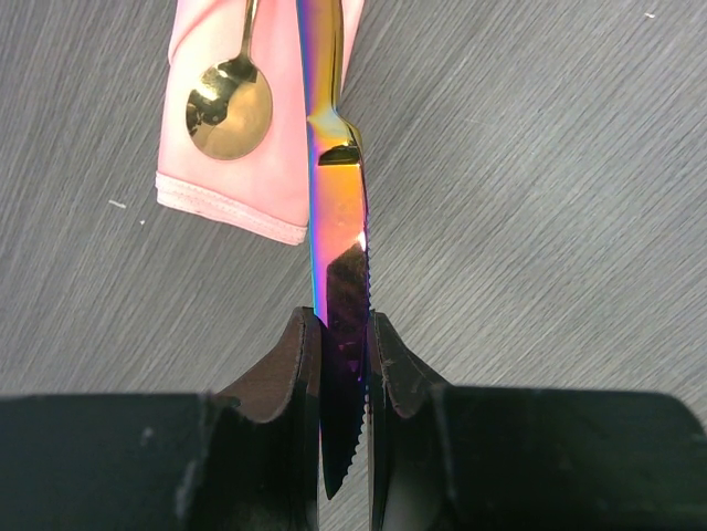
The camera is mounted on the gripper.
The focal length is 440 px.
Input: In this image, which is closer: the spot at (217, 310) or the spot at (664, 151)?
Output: the spot at (664, 151)
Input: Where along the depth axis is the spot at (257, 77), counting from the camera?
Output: 0.20 m
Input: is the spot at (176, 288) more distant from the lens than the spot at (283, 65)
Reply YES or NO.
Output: YES
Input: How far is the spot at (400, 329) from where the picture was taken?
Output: 0.24 m
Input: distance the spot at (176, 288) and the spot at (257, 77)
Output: 0.13 m
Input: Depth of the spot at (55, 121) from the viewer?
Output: 0.24 m
